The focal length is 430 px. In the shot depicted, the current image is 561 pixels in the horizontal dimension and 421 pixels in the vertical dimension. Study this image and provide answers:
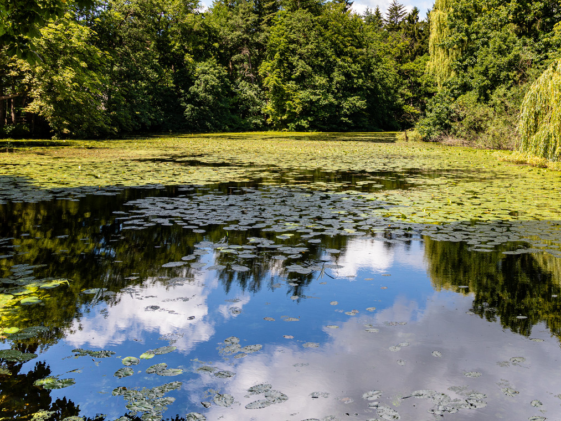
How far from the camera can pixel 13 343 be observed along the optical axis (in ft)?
11.5

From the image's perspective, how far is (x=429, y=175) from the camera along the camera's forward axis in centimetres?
1212

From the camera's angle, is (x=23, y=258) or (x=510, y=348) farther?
(x=23, y=258)

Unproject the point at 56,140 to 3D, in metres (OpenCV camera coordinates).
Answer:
(-12.58, -4.12, 26.63)

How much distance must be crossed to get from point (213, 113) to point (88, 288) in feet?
125

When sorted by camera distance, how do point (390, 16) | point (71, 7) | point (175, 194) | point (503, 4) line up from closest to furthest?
1. point (175, 194)
2. point (503, 4)
3. point (71, 7)
4. point (390, 16)

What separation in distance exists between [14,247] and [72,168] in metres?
8.35

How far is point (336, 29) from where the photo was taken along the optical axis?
45163mm

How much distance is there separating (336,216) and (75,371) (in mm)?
5011

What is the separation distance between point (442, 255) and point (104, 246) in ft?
14.5

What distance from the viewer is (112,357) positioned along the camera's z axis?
3323 mm

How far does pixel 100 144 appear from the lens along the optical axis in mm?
24123

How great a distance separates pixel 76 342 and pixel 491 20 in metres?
26.2

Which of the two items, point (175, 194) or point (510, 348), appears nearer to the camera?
point (510, 348)

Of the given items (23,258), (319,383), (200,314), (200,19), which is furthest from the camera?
(200,19)

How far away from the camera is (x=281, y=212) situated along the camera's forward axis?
776cm

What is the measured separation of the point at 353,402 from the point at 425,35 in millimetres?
55823

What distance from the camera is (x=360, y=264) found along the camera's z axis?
5299 mm

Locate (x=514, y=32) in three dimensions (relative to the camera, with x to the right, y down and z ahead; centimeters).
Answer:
(1340, -1021, 2272)

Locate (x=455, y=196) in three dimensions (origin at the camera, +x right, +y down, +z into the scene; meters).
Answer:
(3.77, -0.30, 8.90)

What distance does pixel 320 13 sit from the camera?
4566cm

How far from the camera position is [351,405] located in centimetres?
263
